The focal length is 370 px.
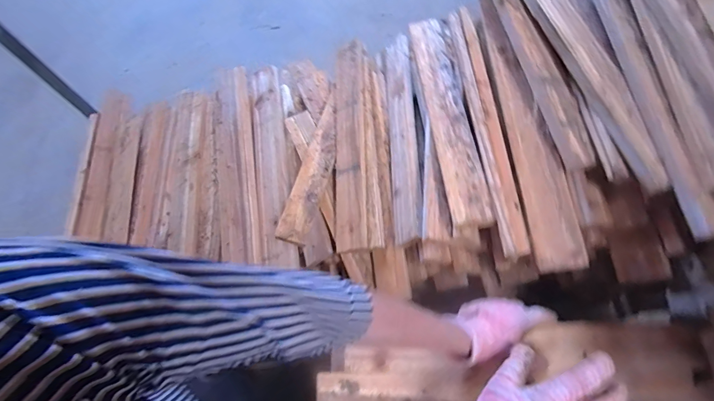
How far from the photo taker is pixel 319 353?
1.197 feet

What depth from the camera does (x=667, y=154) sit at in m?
0.480

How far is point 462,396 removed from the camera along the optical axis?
0.487 m

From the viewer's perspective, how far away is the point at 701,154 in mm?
461

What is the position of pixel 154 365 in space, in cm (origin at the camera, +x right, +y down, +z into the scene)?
(-10.7, 8.7, 19.4)

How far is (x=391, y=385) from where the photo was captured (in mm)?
497

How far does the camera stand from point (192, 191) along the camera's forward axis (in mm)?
896

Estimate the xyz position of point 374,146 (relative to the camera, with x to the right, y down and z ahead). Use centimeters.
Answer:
(3.6, -11.2, 77.1)

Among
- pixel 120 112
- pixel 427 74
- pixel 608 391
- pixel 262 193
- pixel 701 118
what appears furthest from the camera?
pixel 120 112

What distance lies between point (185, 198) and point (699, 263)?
106.2cm

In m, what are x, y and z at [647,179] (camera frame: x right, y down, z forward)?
(0.382, -0.027, 0.483)

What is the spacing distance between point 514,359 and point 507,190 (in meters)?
0.245

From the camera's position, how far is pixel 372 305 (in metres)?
0.375

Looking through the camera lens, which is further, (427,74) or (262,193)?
(262,193)

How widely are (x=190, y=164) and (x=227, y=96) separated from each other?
196mm

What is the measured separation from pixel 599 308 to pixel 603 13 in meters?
0.527

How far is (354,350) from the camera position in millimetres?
514

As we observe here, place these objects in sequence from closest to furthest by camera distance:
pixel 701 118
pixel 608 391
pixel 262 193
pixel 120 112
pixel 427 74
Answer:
pixel 608 391, pixel 701 118, pixel 427 74, pixel 262 193, pixel 120 112

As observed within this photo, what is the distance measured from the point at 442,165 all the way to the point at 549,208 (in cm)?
17.3

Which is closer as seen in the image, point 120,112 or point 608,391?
point 608,391

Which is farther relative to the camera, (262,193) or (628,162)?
(262,193)

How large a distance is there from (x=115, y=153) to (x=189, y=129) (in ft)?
0.581

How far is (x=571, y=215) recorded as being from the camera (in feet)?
1.700
